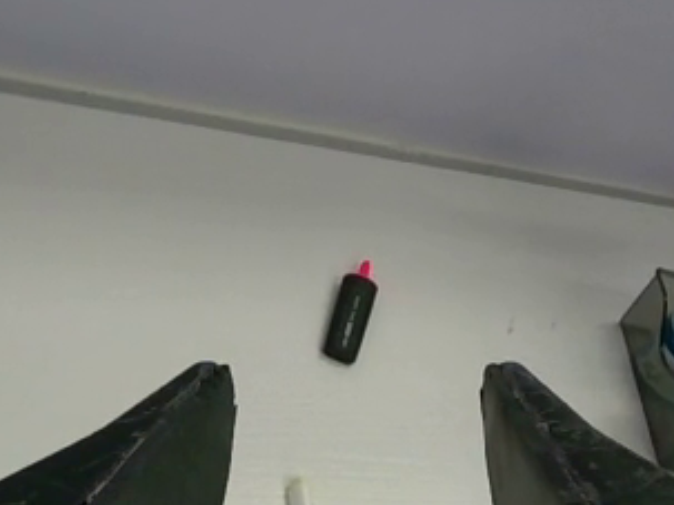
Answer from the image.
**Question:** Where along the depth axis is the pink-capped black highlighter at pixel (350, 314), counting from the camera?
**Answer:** 61.0cm

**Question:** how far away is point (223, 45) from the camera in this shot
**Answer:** 72.7cm

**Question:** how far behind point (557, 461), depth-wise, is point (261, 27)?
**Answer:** 62.6cm

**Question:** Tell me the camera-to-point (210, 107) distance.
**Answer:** 76.9cm

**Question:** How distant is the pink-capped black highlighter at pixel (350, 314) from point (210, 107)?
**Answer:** 26.0cm

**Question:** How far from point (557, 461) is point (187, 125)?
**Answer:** 65.3cm

